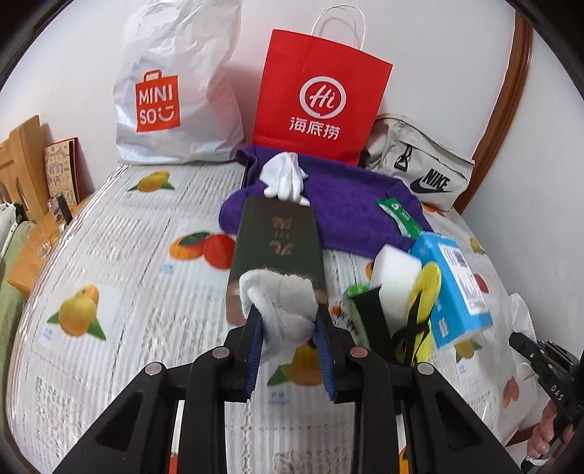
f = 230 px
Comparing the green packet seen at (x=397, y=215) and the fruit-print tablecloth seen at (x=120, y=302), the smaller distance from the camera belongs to the fruit-print tablecloth.
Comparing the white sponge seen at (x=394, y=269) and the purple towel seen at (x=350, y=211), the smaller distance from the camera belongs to the white sponge.
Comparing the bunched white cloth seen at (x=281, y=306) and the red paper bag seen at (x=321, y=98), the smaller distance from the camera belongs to the bunched white cloth.
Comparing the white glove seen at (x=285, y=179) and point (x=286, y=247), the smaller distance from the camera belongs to point (x=286, y=247).
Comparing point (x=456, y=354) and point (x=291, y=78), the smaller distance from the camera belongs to point (x=456, y=354).
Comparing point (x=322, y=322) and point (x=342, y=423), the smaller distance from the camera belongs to point (x=322, y=322).
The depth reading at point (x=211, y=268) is 0.234 m.
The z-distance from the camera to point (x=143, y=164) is 0.340 m.
